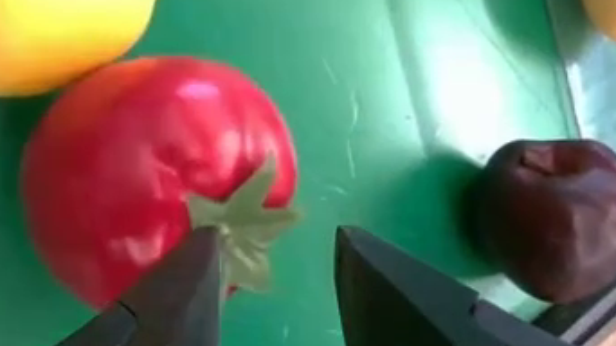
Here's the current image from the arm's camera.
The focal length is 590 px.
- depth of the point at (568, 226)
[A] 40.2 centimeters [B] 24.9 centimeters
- [B] 24.9 centimeters
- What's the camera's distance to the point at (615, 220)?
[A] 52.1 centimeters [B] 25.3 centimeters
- [B] 25.3 centimeters
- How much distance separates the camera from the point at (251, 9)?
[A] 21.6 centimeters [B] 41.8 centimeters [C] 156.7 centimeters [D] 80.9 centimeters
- [A] 21.6 centimeters
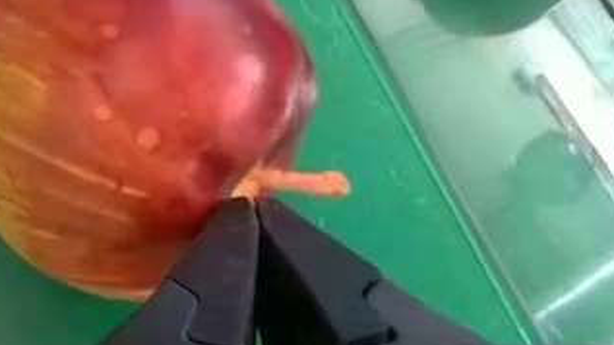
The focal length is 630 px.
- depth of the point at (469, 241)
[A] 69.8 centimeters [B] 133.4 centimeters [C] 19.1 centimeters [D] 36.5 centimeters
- [C] 19.1 centimeters
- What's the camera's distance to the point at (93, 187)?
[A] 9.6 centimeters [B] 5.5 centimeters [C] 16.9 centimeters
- [A] 9.6 centimeters
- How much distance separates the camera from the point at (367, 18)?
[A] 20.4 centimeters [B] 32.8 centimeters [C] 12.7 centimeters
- [A] 20.4 centimeters
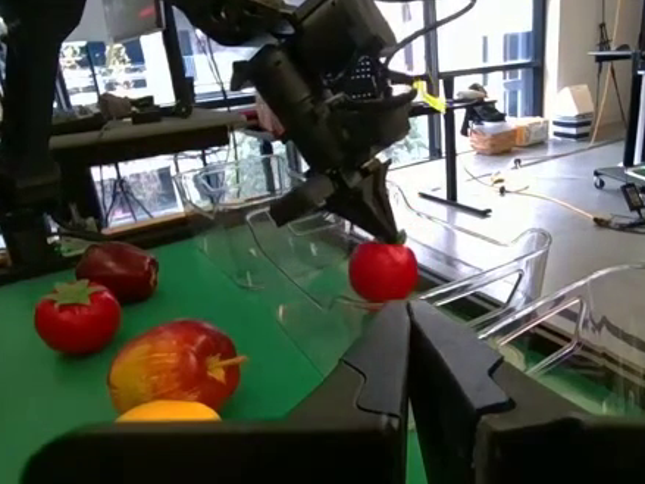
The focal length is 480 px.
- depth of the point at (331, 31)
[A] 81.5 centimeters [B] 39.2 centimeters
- [B] 39.2 centimeters
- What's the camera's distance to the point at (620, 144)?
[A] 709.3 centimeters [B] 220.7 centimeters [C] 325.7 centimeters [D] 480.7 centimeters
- [D] 480.7 centimeters
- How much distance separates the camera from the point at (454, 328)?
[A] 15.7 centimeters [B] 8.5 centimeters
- [B] 8.5 centimeters
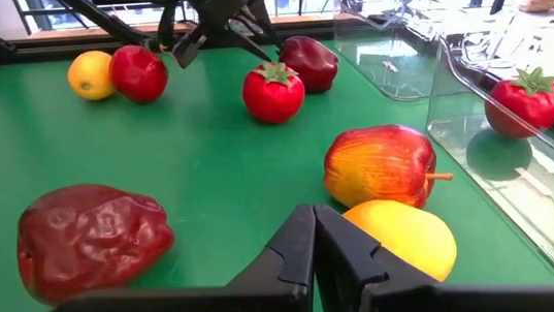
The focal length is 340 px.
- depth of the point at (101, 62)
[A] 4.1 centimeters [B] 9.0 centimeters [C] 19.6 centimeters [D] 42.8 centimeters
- [D] 42.8 centimeters
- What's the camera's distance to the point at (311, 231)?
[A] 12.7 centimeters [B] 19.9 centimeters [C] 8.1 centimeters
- [C] 8.1 centimeters
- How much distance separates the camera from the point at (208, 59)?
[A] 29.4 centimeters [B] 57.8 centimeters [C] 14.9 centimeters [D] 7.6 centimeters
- [B] 57.8 centimeters
